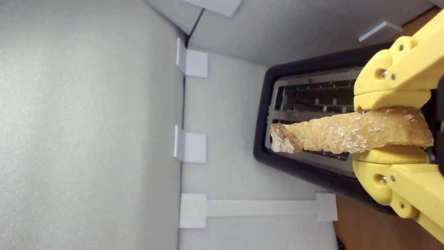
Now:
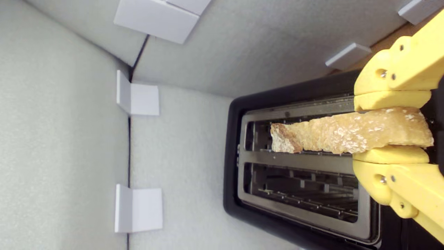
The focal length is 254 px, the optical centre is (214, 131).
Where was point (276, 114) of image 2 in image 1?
[303, 80]
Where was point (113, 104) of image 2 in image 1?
[174, 66]
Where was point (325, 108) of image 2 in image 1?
[339, 76]
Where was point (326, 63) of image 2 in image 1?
[359, 39]
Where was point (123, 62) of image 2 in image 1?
[182, 31]
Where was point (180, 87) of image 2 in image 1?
[225, 54]
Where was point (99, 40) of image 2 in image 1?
[166, 13]
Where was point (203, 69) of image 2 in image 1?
[246, 39]
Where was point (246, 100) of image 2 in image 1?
[280, 67]
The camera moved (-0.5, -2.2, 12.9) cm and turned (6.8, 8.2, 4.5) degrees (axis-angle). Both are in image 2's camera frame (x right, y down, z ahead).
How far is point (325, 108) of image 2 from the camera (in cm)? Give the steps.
Same point in image 1: (339, 76)
Lens distortion: small
Corrected for the turn = (339, 76) rotated by (-6.8, -8.2, -4.5) degrees = (292, 102)
Disparity in x = 292 - 325 = -33 px
Pixels from centre = 292 - 214 = 78 px
Depth = (focal length · move right - pixels from centre · move ahead) / disparity = (254 · (-0.5) - 78 · 12.9) / (-33) = (-127 - 1006.2) / (-33) = -1133.2 / (-33) = 34.3 cm
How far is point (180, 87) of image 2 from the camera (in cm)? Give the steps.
Same point in image 1: (225, 54)
Lens distortion: small
Corrected for the turn = (225, 54) rotated by (-6.8, -8.2, -4.5) degrees = (184, 86)
Disparity in x = 184 - 180 = 4 px, too small to triangulate
Depth ≈ 62.1 cm
